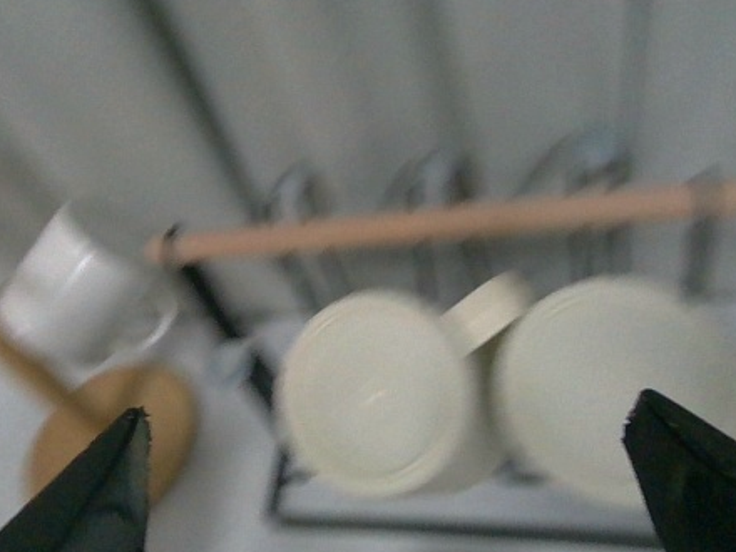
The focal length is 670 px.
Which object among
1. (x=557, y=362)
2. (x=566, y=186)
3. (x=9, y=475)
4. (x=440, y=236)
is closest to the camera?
(x=557, y=362)

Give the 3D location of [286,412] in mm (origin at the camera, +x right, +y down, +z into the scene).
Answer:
(-30, 50, 243)

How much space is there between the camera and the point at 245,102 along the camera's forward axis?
13.01 inches

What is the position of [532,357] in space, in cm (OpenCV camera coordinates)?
(5.2, 2.6, 21.9)

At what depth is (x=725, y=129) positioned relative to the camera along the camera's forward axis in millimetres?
305

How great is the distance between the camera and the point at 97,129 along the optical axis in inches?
13.60

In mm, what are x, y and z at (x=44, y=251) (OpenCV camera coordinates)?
(-154, -11, 303)

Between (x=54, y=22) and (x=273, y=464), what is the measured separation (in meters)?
0.271

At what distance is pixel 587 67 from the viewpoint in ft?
0.922

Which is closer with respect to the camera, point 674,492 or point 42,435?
point 674,492

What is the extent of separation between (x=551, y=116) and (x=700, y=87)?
0.192 feet

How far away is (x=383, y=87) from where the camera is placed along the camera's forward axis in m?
0.304

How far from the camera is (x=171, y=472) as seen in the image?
412 millimetres

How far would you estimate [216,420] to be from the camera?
43.5cm

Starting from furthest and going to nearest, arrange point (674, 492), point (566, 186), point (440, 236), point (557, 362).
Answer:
point (566, 186) > point (440, 236) > point (557, 362) > point (674, 492)

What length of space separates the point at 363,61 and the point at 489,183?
9.1 cm

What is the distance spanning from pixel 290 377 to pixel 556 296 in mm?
98

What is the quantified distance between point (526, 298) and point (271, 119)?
0.170 m

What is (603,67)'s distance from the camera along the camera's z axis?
11.03 inches

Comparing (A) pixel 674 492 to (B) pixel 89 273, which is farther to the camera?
(B) pixel 89 273

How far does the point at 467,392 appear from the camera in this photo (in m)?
0.221

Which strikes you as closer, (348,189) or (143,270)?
(143,270)

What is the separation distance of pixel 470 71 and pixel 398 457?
168 millimetres
